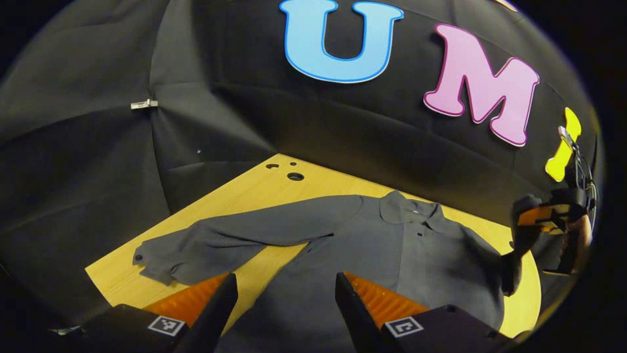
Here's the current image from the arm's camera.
Question: What distance separates pixel column 421, row 281 from pixel column 351, row 295 in cm?
Answer: That's roughly 31.2 cm.

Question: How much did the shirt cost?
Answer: I can't tell the shirt's price from the photo.

Question: Please give distance of the yellow wooden table seen at column 237, row 195 from the dark grey long-sleeved shirt seen at column 368, row 257. Measure in cm.
Answer: I'd say 37.6 cm.

Question: what is distance of pixel column 351, row 295 to the camera
Measure in cm.
Answer: 11.1 cm from the camera.

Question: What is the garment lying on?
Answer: A light wooden tabletop

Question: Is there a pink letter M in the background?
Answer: Yes, a pink letter M is on the black backdrop.

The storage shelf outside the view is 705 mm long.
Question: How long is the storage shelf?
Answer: 705 mm

